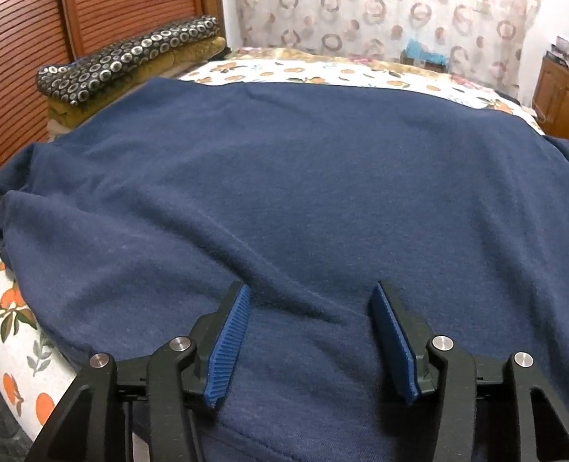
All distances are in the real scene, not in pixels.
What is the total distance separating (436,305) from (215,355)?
96mm

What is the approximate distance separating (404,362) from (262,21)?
2.44 metres

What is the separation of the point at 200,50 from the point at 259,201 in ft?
1.27

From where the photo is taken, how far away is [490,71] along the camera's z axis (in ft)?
4.51

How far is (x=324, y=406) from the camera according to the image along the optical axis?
91 millimetres

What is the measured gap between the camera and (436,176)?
15.6cm

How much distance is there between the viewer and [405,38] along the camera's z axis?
1.54m

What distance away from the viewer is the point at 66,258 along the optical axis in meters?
0.14

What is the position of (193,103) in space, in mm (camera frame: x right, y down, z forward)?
(-101, -137, 280)

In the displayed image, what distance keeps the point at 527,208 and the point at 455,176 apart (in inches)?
2.10

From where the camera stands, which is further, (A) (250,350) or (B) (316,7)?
(B) (316,7)

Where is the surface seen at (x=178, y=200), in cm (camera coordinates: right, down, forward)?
(-6.7, -1.8, 17.2)

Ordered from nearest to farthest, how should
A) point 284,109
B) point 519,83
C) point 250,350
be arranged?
point 250,350 → point 284,109 → point 519,83

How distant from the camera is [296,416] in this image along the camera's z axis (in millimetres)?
89

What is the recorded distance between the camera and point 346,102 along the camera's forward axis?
0.724ft

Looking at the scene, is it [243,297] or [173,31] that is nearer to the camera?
[243,297]

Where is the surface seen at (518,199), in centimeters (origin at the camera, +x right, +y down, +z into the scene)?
(14.5, -1.8, 13.4)

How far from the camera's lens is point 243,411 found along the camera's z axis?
89 mm

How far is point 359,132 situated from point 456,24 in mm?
2018

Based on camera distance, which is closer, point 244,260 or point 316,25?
point 244,260

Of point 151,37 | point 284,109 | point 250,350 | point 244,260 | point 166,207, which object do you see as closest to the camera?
point 250,350

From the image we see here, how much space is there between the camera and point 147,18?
2.695 feet

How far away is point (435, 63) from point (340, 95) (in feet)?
5.83
